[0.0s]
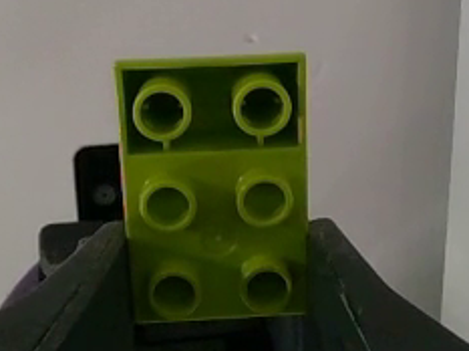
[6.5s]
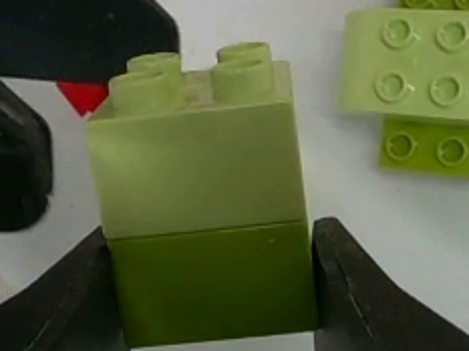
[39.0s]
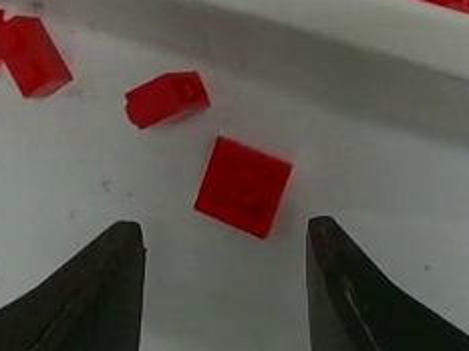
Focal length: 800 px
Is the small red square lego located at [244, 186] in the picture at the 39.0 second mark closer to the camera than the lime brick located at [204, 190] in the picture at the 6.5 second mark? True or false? false
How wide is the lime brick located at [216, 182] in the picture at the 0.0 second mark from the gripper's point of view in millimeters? roughly 33 mm
